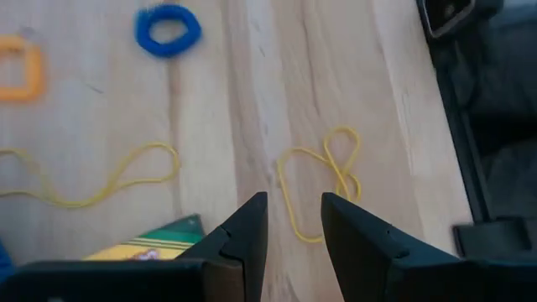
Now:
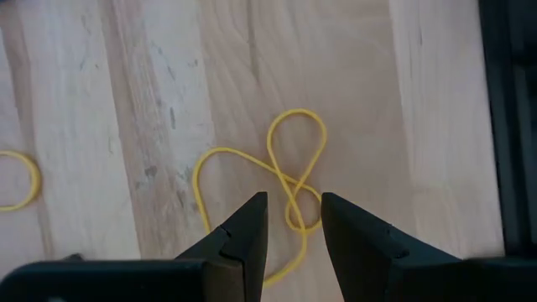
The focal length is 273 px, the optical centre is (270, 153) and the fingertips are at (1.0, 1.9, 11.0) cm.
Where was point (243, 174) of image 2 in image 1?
[310, 164]
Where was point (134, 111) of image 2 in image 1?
[242, 123]
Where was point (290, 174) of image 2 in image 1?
[339, 165]
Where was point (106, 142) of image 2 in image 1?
[223, 141]
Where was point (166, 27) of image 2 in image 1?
[264, 77]
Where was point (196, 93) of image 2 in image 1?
[281, 116]
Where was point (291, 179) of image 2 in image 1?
[340, 168]
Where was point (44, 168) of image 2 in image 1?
[181, 157]
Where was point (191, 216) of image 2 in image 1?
[275, 191]
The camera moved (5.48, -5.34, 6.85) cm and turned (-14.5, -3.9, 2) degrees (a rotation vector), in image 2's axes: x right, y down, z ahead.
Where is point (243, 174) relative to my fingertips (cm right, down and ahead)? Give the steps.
Match in image 1: (310, 164)
Lens distortion: small
Without the rotation = (310, 164) rotated by (14.5, 3.9, -2) degrees = (330, 92)
Disparity in x = 330 − 243 = 87 px
Pixels from centre = 330 − 270 = 60 px
Depth = (focal length × move right − pixels from centre × move ahead) / disparity = (273 × 5.48 − 60 × 6.85) / 87 = (1496.04 − 411) / 87 = 1085.04 / 87 = 12.5 cm
Right of the camera = (x − centre x) × depth / focal length = (243 − 270) × 12.5 / 273 = -1.2 cm
Down from the camera = (y − centre y) × depth / focal length = (174 − 153) × 12.5 / 273 = 1.0 cm
From the fingertips = (right, down, depth) − fingertips = (-1.2, 1.0, 12.5) − (1.0, 1.9, 11.0) = (-2.2, -0.9, 1.5) cm
Between the fingers? no
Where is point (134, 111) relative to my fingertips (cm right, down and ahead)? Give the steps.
Match in image 1: (242, 123)
Lens distortion: small
Without the rotation = (242, 123) rotated by (14.5, 3.9, -2) degrees = (257, 51)
Disparity in x = 257 − 134 = 123 px
Pixels from centre = 257 − 270 = -13 px
Depth = (focal length × move right − pixels from centre × move ahead) / disparity = (273 × 5.48 − (-13) × 6.85) / 123 = (1496.04 − (-89.05)) / 123 = 1585.09 / 123 = 12.9 cm
Right of the camera = (x − centre x) × depth / focal length = (134 − 270) × 12.9 / 273 = -6.4 cm
Down from the camera = (y − centre y) × depth / focal length = (111 − 153) × 12.9 / 273 = -2.0 cm
From the fingertips = (right, down, depth) − fingertips = (-6.4, -2.0, 12.9) − (1.0, 1.9, 11.0) = (-7.4, -3.9, 1.9) cm
Between the fingers? no
